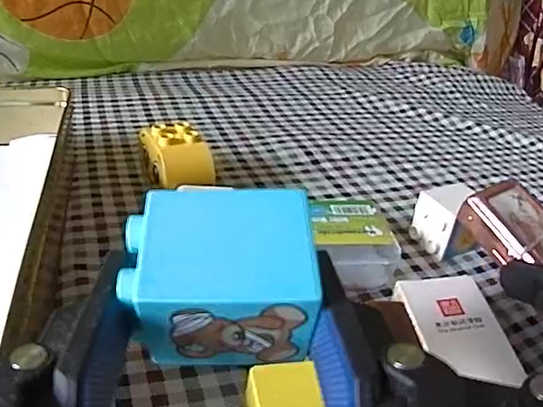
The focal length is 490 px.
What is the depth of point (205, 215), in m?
0.108
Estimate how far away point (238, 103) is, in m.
0.475
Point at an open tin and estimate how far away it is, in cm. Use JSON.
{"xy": [40, 234], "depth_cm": 18.7}
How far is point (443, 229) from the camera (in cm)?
25.0
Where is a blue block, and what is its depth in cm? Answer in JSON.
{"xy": [227, 274], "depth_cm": 9.5}
